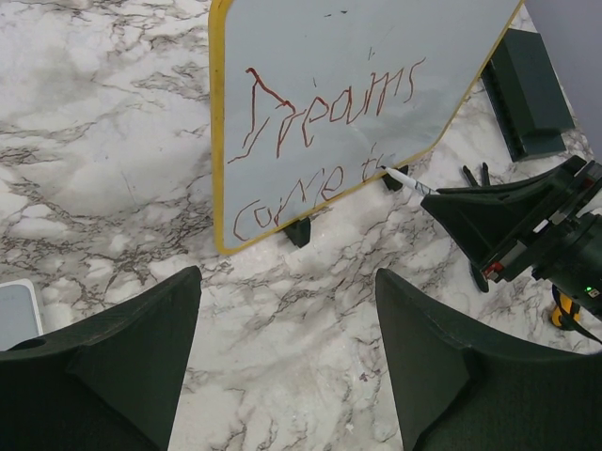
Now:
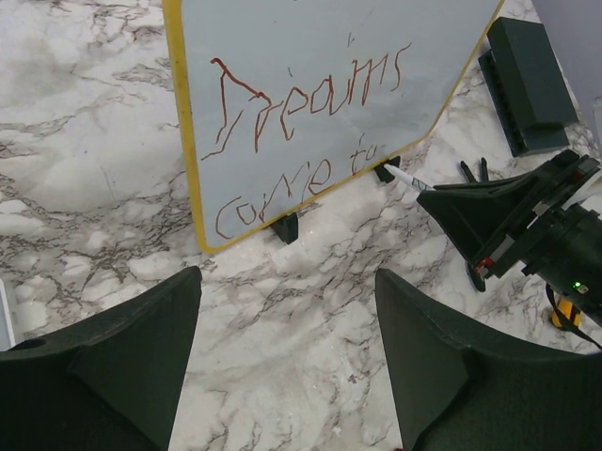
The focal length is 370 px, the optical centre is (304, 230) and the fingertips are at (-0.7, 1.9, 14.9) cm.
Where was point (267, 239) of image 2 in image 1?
[281, 242]
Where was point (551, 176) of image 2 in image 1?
[566, 184]
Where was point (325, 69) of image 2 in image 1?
[346, 80]
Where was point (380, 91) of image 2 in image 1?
[394, 102]
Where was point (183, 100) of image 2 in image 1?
[218, 106]
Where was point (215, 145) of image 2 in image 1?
[242, 149]
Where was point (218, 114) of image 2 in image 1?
[247, 120]
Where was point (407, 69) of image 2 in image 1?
[420, 82]
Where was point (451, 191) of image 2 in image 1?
[457, 195]
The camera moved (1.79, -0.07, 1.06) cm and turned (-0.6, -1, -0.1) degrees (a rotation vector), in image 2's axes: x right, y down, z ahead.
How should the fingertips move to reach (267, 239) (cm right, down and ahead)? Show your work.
Same point in image 1: (281, 242)
Lens distortion: small
With the camera's turn undone = (281, 242) rotated by (0.6, 1, 0.1) degrees = (287, 238)
Parallax in x = 287 − 267 = 20 px
Pixels from centre = 287 − 304 = -17 px
Depth = (focal length × move right − pixels from centre × move ahead) / parallax = (370 × 1.79 − (-17) × 1.06) / 20 = (662.3 − (-18.02)) / 20 = 680.32 / 20 = 34.0 cm
Right of the camera = (x − centre x) × depth / focal length = (267 − 304) × 34.0 / 370 = -3.4 cm
Down from the camera = (y − centre y) × depth / focal length = (239 − 230) × 34.0 / 370 = 0.8 cm
Offset = (right, down, depth) − fingertips = (-3.4, 0.8, 34.0) − (-0.7, 1.9, 14.9) = (-2.7, -1.1, 19.1) cm
Between the fingers? no
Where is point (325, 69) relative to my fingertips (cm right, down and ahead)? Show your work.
Same point in image 1: (346, 80)
Lens distortion: small
With the camera's turn undone = (346, 80) rotated by (0.6, 1, 0.1) degrees = (353, 75)
Parallax in x = 353 − 325 = 28 px
Pixels from centre = 353 − 304 = 49 px
Depth = (focal length × move right − pixels from centre × move ahead) / parallax = (370 × 1.79 − 49 × 1.06) / 28 = (662.3 − 51.94) / 28 = 610.36 / 28 = 21.8 cm
Right of the camera = (x − centre x) × depth / focal length = (325 − 304) × 21.8 / 370 = 1.2 cm
Down from the camera = (y − centre y) × depth / focal length = (69 − 230) × 21.8 / 370 = -9.5 cm
Offset = (right, down, depth) − fingertips = (1.2, -9.5, 21.8) − (-0.7, 1.9, 14.9) = (1.9, -11.4, 6.9) cm
Between the fingers? no
